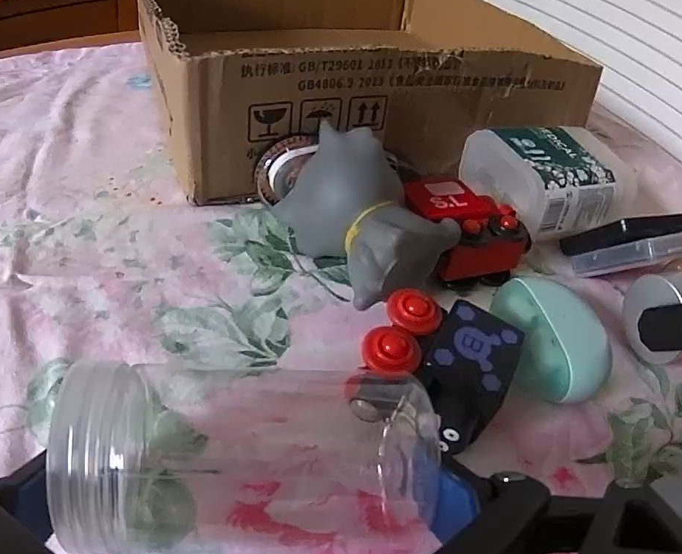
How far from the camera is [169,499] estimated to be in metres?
0.10

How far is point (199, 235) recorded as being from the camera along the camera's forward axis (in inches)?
9.44

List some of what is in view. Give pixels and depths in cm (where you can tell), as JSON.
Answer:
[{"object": "floral sheet", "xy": [15, 261], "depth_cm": 20.9}, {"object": "cardboard box", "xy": [399, 114], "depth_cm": 26.2}, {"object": "clear plastic jar", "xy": [243, 462]}]

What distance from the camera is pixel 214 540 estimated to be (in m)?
0.11

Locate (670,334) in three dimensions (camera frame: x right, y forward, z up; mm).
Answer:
(134, 193, -20)

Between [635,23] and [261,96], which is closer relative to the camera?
[261,96]

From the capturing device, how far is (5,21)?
87.0 centimetres

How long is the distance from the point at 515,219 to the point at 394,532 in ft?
0.52

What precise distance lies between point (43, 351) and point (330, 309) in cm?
11.2

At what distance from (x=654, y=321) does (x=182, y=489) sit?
0.628 feet

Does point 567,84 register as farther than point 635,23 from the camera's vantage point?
No

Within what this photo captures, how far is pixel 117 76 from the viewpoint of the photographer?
36.5 cm

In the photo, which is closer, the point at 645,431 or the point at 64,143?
the point at 645,431

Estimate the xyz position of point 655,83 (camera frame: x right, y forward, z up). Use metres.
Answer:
(0.363, 0.524, 0.220)

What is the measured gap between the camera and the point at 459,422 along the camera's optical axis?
16.3cm

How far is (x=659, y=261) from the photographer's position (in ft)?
0.71

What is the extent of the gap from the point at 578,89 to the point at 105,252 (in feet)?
0.91

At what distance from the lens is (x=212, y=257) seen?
23.0 centimetres
